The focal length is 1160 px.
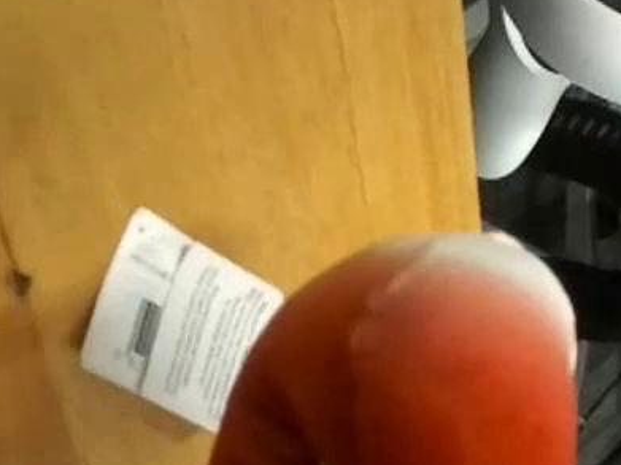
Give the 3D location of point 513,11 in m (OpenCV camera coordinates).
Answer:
(0.069, -0.076, 0.424)

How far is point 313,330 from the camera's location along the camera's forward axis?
14.9cm

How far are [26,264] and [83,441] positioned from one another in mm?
38

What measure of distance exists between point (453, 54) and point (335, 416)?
0.165 metres

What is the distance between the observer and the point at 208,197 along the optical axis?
230 millimetres

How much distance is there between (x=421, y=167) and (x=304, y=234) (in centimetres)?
4.5

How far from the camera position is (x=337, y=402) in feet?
0.463

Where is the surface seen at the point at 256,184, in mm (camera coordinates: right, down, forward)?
(-11, -10, 241)

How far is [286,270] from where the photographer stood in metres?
0.253

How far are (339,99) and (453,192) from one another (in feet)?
0.177

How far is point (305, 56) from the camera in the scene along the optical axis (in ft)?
0.813

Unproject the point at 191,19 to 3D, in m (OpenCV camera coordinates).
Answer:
(-0.022, -0.039, 0.220)

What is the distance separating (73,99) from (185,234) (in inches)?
1.51

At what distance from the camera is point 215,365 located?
238mm

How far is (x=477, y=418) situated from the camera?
13.1 cm

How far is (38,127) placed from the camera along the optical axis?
0.196 metres

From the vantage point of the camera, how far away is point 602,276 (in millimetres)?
1422
